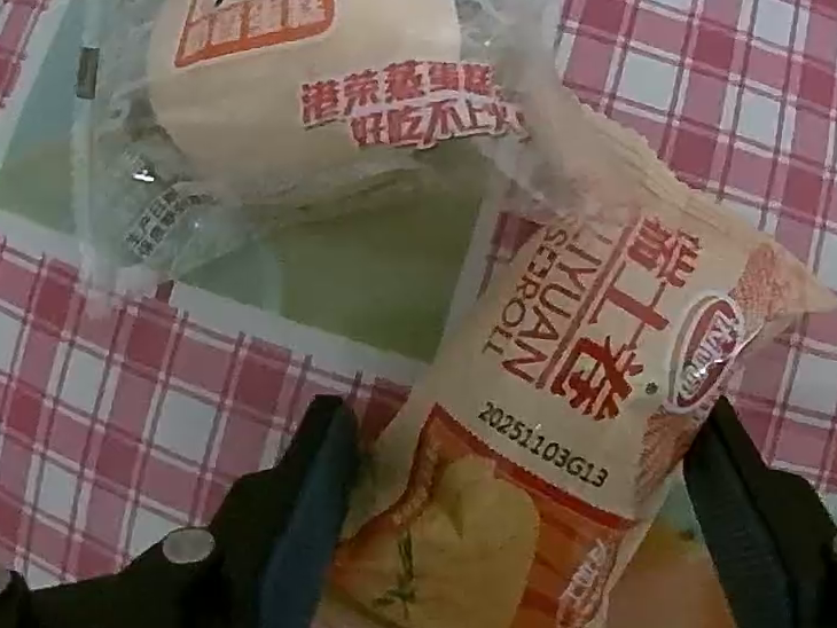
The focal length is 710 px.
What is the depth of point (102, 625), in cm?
6.4
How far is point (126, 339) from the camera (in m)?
0.130
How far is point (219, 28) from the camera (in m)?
0.108
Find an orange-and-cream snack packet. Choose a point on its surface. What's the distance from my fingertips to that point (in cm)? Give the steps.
Where the fingertips would meet: pixel (512, 413), depth: about 13.1 cm
Orange-and-cream snack packet: pixel (507, 495), depth: about 9.8 cm
Ahead = object depth - fingertip depth = 9.8 - 13.1 = -3.3 cm
Right of the fingertips: about -0.1 cm
Down from the fingertips: about 0.4 cm
Straight-line distance = sqrt(ahead^2 + right^2 + down^2) = sqrt((-3.3)^2 + (-0.1)^2 + 0.4^2) = 3.3 cm
